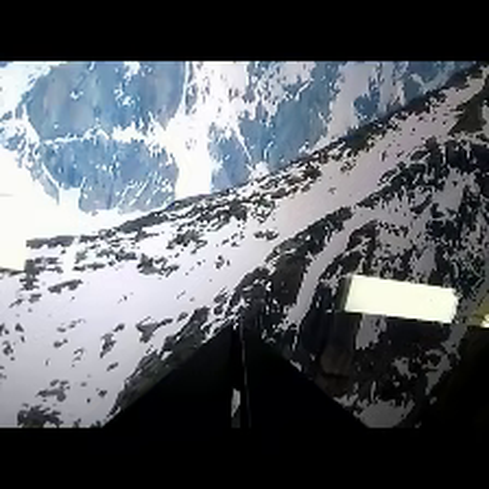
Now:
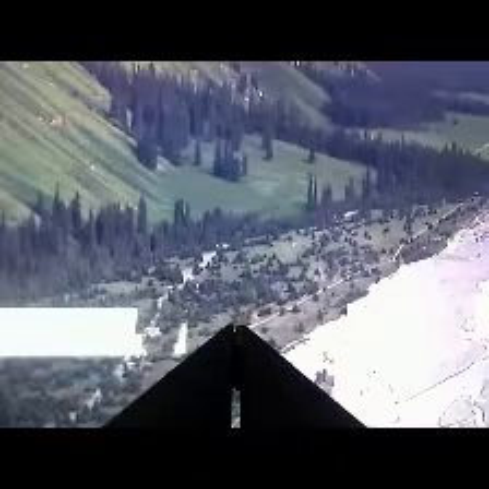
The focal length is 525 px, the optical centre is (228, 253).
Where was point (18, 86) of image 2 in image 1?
out of view
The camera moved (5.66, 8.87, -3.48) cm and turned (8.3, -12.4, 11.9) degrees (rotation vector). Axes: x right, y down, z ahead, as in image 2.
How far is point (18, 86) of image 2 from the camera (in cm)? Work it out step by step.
Same point in image 1: out of view, so can't triangulate
Depth by eye ≈ 41.4 cm
